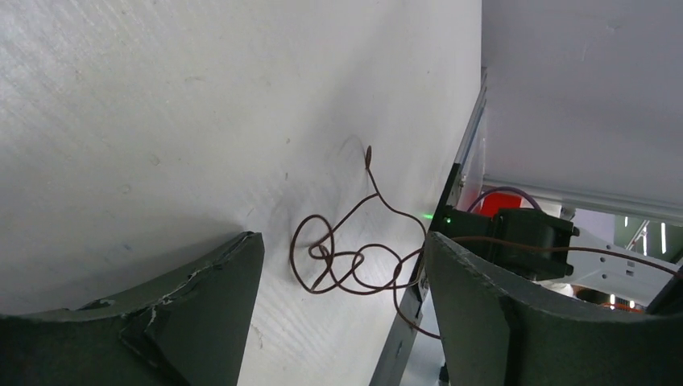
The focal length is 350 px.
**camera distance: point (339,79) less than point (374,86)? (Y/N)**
Y.

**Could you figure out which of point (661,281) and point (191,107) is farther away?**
point (661,281)

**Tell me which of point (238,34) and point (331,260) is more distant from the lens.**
point (331,260)

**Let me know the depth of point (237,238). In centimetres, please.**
12.8

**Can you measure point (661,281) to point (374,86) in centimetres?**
40.1

